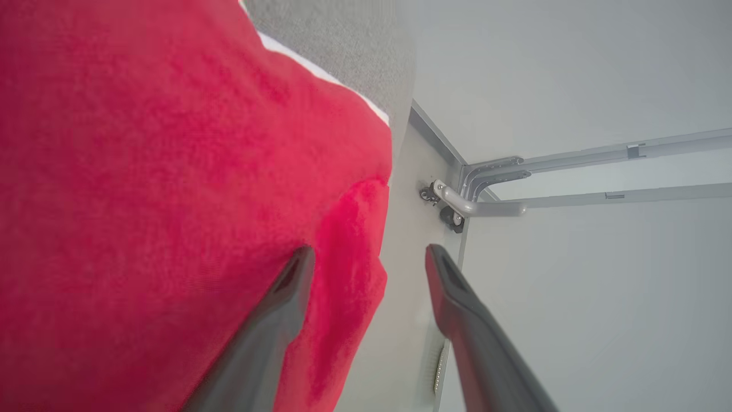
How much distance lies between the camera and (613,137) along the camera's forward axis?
1.867ft

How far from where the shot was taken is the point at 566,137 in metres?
0.615

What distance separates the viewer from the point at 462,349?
7.1cm
